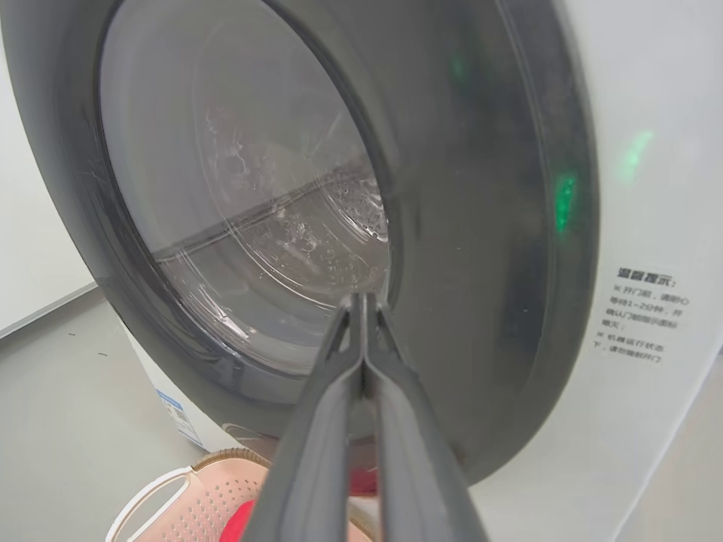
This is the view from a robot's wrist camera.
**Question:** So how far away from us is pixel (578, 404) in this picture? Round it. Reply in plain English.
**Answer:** Approximately 19 centimeters.

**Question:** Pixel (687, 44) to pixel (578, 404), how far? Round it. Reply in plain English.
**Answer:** ~16 centimeters

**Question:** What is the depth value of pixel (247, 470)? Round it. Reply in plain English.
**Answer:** 43 centimeters.

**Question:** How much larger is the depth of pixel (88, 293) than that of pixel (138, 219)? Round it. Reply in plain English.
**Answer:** 69 centimeters behind.

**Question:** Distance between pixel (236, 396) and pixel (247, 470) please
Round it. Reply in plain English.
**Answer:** Looks like 15 centimeters.

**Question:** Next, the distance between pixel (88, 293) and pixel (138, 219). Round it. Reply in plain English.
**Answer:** ~91 centimeters

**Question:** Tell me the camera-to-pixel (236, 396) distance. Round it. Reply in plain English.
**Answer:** The depth is 34 centimeters.

